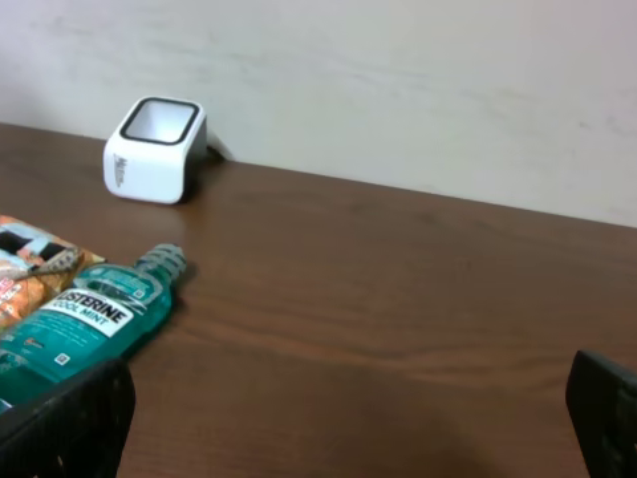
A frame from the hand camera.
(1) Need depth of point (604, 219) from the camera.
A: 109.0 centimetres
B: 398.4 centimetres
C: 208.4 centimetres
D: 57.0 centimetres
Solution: D
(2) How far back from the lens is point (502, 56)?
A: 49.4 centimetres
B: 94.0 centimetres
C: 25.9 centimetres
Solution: A
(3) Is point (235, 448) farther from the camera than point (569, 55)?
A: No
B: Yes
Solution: A
